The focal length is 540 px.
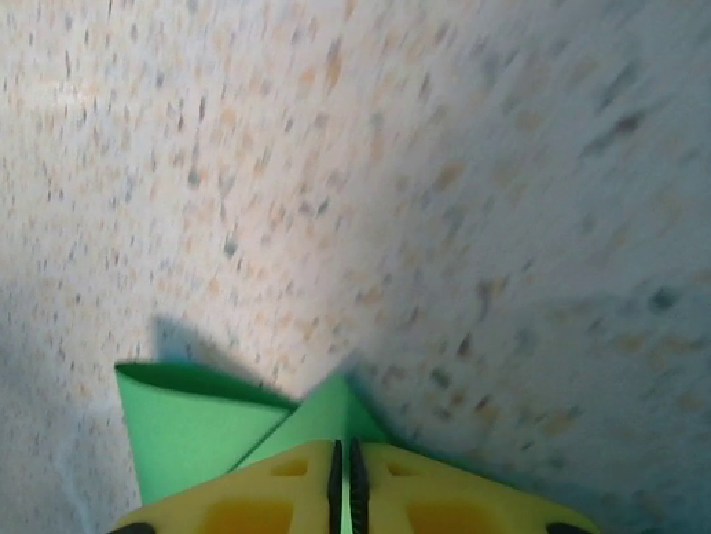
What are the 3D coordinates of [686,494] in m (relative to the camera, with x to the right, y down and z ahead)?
(0.039, 0.027, 0.064)

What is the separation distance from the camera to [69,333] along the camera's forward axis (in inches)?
6.58

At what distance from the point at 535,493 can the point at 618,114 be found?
0.052 metres

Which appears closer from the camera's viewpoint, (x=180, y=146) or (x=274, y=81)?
(x=274, y=81)

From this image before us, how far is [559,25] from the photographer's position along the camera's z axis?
63mm

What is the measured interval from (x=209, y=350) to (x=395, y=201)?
0.062 m

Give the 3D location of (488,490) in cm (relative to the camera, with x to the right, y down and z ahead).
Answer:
(1.8, 2.9, 7.1)

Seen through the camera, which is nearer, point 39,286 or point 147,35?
point 147,35

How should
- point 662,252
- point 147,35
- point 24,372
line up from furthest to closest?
point 24,372 → point 147,35 → point 662,252

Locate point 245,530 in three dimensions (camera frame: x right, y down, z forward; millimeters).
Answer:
(-15, 35, 70)

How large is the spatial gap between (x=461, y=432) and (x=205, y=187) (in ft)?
0.225

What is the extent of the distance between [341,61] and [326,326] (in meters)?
0.044

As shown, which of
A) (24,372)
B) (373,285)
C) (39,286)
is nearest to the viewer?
(373,285)

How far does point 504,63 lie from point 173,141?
2.90 inches

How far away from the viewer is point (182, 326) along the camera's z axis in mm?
125

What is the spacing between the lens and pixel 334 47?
8.4cm

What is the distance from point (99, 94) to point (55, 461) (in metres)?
0.143

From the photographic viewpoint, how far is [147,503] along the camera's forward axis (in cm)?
13.4

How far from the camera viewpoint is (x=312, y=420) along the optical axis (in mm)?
99

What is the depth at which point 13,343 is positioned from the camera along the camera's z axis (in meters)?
0.204

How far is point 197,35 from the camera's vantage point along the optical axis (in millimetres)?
103

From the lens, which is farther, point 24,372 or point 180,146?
point 24,372

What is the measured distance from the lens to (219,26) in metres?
0.099
